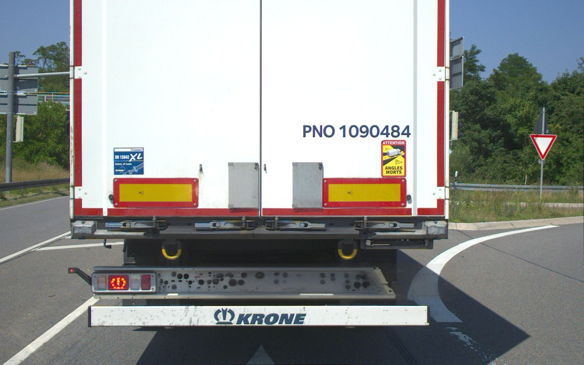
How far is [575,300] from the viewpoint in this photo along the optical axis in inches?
470

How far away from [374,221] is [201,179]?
4.19 feet

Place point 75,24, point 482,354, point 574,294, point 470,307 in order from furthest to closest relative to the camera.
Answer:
point 574,294 > point 470,307 > point 482,354 > point 75,24

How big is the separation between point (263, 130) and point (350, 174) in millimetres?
703

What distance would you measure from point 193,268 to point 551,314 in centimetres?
410

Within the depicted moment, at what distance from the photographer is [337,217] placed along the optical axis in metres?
6.97

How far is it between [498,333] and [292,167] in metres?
3.31

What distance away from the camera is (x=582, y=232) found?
24.8m

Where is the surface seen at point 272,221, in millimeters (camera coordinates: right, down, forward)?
(-120, 283, 6945)

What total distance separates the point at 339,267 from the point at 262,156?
97.5 inches

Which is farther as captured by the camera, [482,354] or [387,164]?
[482,354]

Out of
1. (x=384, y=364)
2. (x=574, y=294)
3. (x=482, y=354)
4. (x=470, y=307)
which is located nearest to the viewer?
(x=384, y=364)

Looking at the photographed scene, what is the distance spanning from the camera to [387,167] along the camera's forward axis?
7394 millimetres

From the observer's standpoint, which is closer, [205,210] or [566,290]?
[205,210]

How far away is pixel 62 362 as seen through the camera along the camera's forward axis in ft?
24.5

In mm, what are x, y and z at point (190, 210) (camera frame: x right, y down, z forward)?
(-663, 212, 6953)

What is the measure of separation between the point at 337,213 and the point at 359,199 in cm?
18

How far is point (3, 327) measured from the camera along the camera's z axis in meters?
9.65

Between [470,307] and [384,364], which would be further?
[470,307]

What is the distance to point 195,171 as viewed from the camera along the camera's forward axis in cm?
741

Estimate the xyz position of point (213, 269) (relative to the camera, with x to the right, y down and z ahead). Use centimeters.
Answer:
(-70, 82, 954)

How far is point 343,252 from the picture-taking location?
897 cm

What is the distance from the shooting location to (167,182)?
7.26 meters
